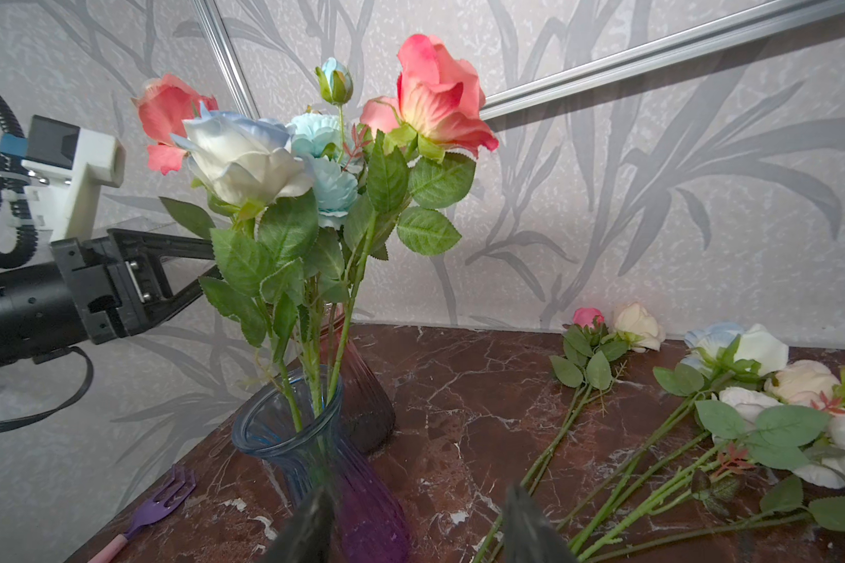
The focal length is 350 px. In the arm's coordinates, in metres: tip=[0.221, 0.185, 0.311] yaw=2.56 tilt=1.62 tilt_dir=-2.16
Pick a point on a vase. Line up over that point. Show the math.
Vase: at (317, 458)
Going straight down, the gripper lands: below the image
Error right in the image ≈ -0.120 m
Error up in the image ≈ 0.156 m
Image right, in the arm's axes = (cos(yaw), sin(yaw)) = (cos(2.56), sin(2.56)) = (-0.836, 0.549)
Image up, in the arm's axes = (-sin(yaw), cos(yaw)) = (-0.549, -0.836)
Move = error right * image right + error up * image up = -0.120 * (-0.836, 0.549) + 0.156 * (-0.549, -0.836) = (0.015, -0.196) m
New position = tip + move = (0.221, 0.185) + (0.015, -0.196) = (0.236, -0.011) m
Length of the move = sqrt(0.015^2 + (-0.196)^2) = 0.197 m
Lined up before the move (within 0.02 m)? 0.197 >= 0.02, so no
